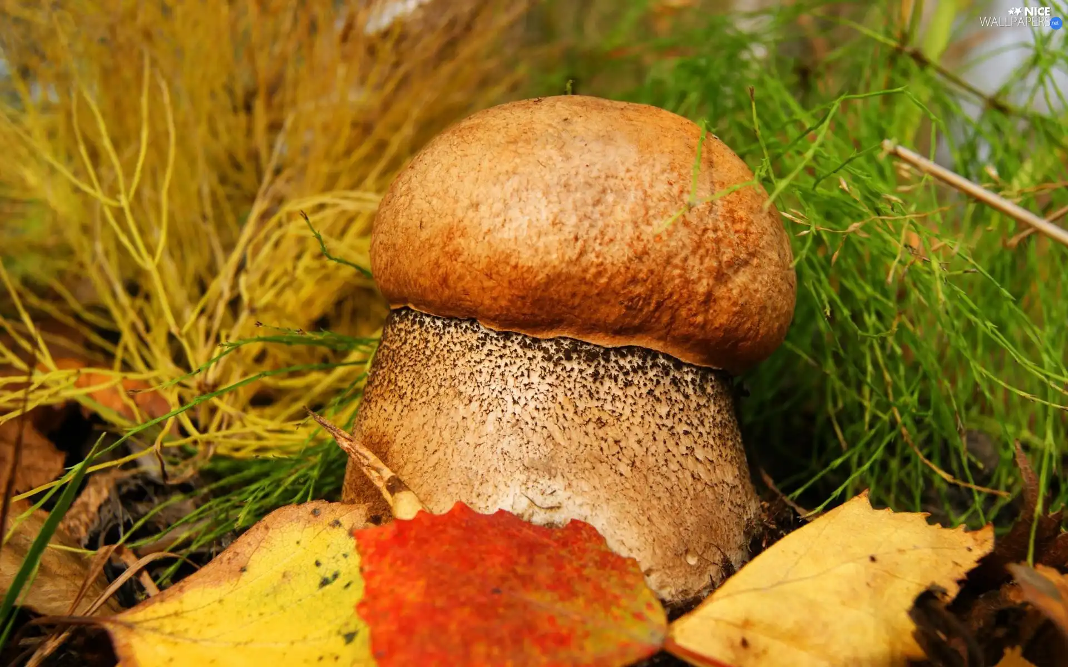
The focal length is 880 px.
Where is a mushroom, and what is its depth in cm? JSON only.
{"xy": [579, 330], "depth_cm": 14.1}
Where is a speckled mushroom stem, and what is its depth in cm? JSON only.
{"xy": [563, 440], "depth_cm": 13.8}
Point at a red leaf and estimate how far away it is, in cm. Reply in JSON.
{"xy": [503, 595], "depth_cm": 11.1}
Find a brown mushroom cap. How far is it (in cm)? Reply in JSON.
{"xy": [588, 233], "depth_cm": 13.3}
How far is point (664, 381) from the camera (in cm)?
14.6
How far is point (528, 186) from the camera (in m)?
0.134
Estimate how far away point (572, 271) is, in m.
0.133
